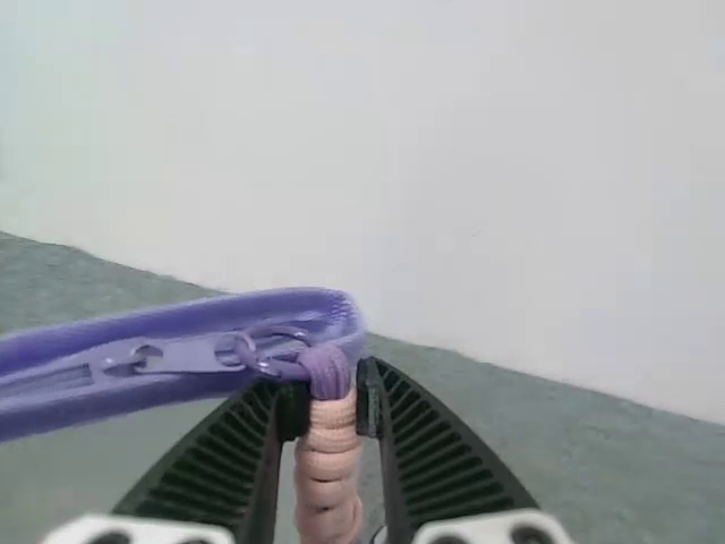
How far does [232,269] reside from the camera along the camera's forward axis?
0.533 m

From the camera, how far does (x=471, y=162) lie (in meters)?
0.473

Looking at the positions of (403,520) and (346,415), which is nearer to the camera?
(403,520)

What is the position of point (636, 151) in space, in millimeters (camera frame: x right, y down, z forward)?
(237, -109, 461)

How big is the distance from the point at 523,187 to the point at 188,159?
31.9 cm

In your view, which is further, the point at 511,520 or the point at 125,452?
the point at 125,452

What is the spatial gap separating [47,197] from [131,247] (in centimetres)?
9.4

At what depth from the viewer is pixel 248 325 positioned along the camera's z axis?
0.139 m

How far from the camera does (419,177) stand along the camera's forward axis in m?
0.481

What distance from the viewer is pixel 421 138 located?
1.532ft

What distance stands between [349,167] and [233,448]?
41.2cm

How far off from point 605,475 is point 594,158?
0.275m

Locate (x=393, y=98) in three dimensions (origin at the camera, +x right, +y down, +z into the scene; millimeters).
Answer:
(18, -155, 455)

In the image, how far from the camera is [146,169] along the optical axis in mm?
496

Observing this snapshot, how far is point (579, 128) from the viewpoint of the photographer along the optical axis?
45.6cm

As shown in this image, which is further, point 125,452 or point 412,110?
point 412,110

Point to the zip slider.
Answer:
[255, 353]

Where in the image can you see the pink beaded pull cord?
[330,448]

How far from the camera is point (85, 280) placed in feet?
1.591
